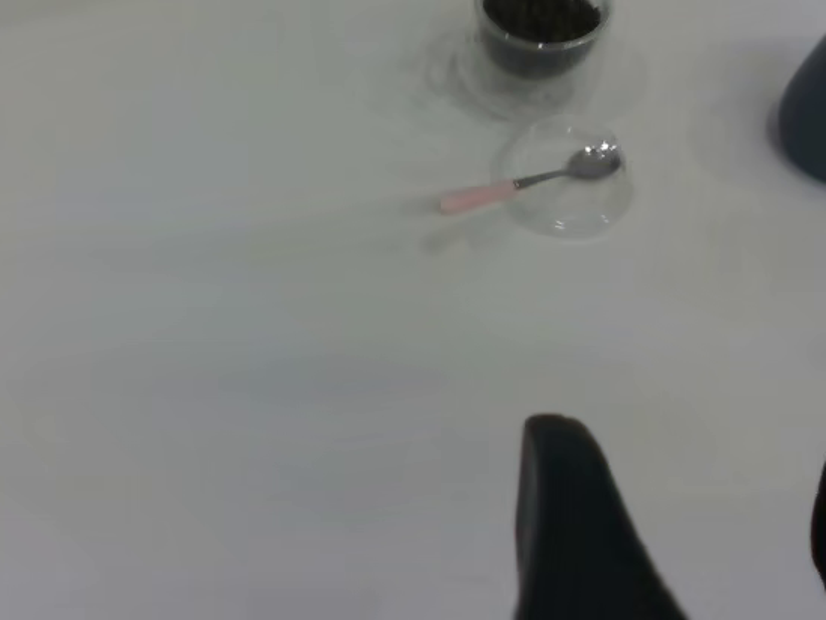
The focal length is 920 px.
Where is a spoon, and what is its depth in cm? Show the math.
Position in the image: (596, 161)
Edge pixels: (439, 209), (620, 155)
Apparent span = sqrt((620 - 439)^2 + (209 - 155)^2) = 189 px
Actual span ≈ 12.7 cm
Depth = focal length * actual span / apparent span = 920 * 12.7 / 189 = 61.8 cm
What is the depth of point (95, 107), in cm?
62.9
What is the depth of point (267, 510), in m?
0.488
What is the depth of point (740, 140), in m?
0.616
